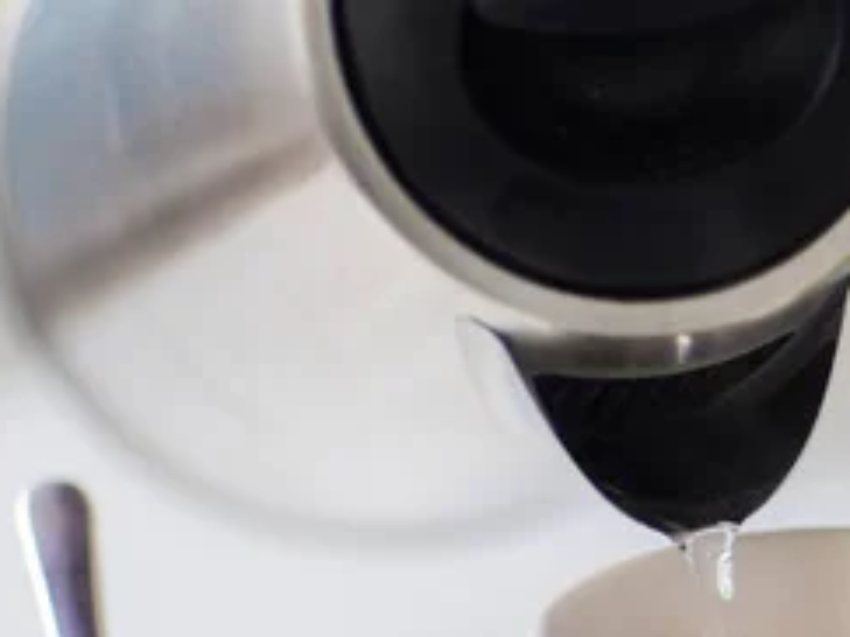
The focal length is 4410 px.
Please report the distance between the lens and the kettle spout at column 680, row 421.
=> Estimated at 63 cm.
